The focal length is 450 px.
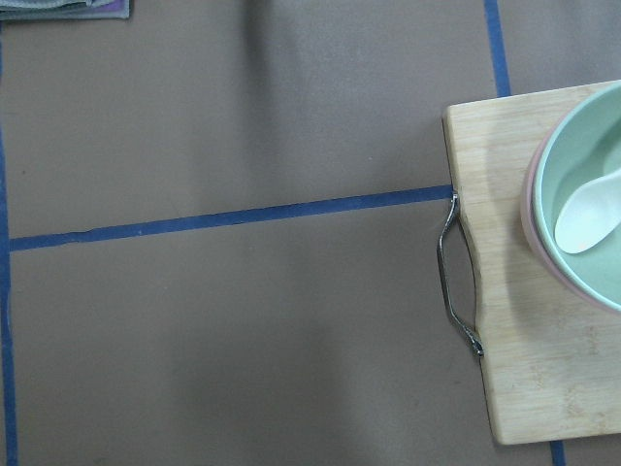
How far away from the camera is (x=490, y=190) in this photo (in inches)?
12.54

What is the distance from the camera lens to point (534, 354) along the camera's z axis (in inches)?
12.09

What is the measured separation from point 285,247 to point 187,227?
3.08 inches

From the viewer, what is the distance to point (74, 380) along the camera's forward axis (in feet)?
1.135

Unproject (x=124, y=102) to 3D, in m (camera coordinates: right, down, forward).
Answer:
(-0.151, -0.104, 0.361)

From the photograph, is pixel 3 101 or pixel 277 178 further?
pixel 3 101

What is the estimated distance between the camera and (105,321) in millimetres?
348

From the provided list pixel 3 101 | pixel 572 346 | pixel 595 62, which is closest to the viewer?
pixel 572 346

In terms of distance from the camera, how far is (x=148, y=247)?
350 mm

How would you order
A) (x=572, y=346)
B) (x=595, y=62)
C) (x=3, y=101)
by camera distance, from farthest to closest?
(x=3, y=101), (x=595, y=62), (x=572, y=346)

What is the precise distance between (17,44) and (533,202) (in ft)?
1.360

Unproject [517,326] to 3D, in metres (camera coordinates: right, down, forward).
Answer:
(0.142, 0.066, 0.310)

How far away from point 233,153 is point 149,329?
15.0 centimetres

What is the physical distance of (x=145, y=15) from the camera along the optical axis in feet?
1.202

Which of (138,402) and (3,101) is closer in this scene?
(138,402)

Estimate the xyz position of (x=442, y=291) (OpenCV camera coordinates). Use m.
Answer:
(0.096, 0.044, 0.329)

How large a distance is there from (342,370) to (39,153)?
0.296 meters

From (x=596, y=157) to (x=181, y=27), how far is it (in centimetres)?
32.2

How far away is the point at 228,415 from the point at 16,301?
0.629 feet

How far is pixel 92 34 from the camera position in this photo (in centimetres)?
36.9

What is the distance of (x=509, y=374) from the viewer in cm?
30.8

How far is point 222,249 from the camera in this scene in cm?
34.5

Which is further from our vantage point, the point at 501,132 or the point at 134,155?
the point at 134,155
